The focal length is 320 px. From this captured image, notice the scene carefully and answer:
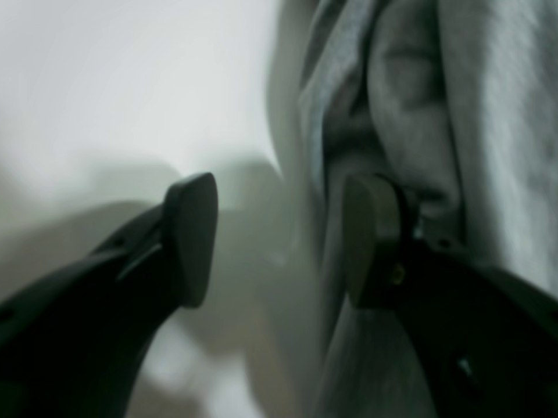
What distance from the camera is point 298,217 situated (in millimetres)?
140

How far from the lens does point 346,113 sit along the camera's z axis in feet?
0.425

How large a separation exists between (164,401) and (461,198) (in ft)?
0.412

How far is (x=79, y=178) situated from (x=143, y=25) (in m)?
0.072

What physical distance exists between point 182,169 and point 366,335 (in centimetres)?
9.4

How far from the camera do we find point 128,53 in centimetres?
13.3

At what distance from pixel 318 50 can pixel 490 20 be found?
0.069m

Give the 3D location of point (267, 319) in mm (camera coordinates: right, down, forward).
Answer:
(-4, 45, 127)

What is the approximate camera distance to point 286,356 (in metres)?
0.126

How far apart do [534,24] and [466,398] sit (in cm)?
13.4

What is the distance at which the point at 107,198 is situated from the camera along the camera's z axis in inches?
4.78

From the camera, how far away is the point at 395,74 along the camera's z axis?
0.121 m

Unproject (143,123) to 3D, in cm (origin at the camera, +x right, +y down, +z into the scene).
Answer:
(-5.5, -3.5, 12.9)

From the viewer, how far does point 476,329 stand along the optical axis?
63mm

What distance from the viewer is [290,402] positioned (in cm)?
12.1

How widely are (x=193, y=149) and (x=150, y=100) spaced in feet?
0.086

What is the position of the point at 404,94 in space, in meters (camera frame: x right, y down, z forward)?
(0.048, -0.043, 0.118)

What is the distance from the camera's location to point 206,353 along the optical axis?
11.9 cm
